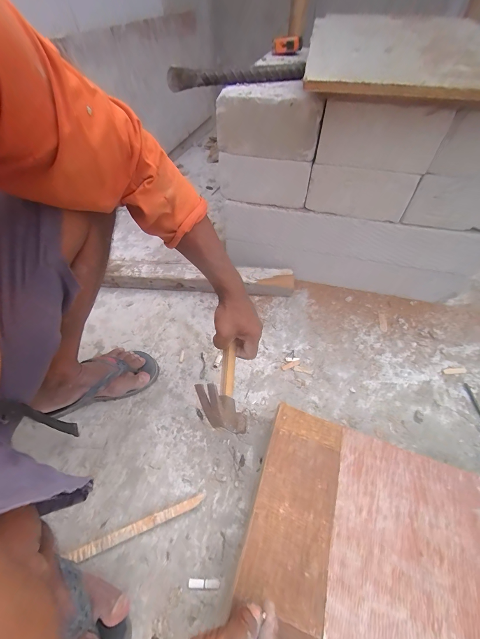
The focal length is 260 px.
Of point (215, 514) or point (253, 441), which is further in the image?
point (253, 441)

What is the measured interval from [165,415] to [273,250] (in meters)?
0.469

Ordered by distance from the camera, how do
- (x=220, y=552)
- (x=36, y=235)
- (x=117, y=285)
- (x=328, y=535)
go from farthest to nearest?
(x=117, y=285) → (x=220, y=552) → (x=328, y=535) → (x=36, y=235)

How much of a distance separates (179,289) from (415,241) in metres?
0.577

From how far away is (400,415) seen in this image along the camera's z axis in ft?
1.652

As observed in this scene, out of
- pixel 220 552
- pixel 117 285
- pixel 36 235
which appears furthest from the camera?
pixel 117 285

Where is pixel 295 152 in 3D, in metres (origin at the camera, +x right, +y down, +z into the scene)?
(0.109, -0.325, 0.512)

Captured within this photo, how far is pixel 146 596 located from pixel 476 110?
2.762 ft

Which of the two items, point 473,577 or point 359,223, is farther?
point 359,223

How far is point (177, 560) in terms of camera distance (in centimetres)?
37.6

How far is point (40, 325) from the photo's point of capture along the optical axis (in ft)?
1.118

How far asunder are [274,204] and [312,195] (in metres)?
0.085

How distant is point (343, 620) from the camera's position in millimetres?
290

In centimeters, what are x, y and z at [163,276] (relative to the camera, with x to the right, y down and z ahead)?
(-20.0, -11.3, 68.4)

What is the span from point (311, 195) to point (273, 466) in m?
0.525

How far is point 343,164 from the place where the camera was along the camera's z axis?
0.504 meters

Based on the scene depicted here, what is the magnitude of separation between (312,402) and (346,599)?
0.273 metres

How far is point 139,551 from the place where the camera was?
0.381m

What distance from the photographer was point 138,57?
1.031 meters

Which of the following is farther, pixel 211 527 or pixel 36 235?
pixel 211 527

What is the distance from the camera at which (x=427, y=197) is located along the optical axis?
51.6cm

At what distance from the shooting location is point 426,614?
296mm

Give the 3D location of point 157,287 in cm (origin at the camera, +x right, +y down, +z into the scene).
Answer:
(-22.4, -8.8, 71.3)
